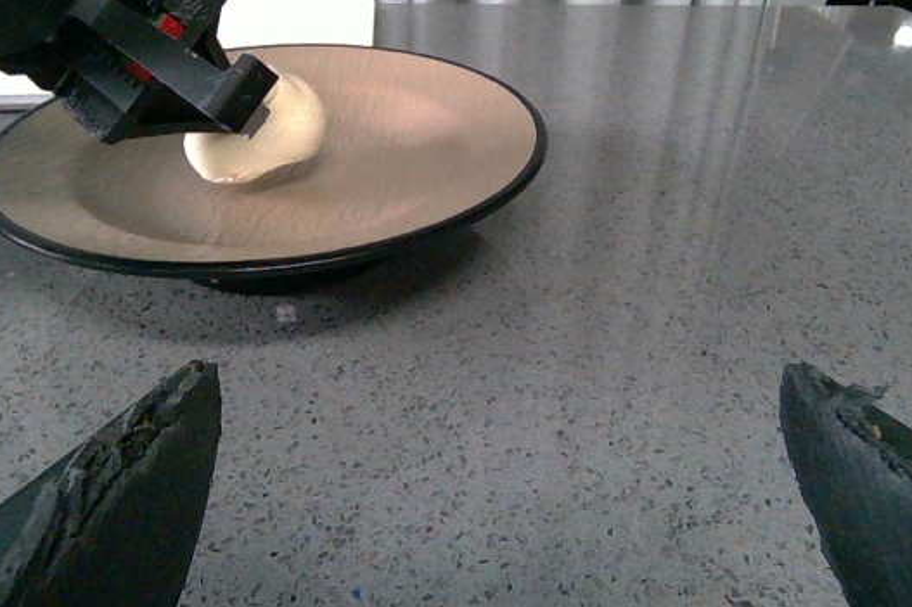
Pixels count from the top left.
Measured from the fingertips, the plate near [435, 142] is 226 millimeters away.
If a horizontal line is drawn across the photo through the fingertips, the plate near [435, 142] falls above it.
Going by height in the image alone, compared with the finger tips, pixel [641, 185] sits higher.
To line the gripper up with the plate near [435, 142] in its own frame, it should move 6 millimeters left and 56 millimeters down.
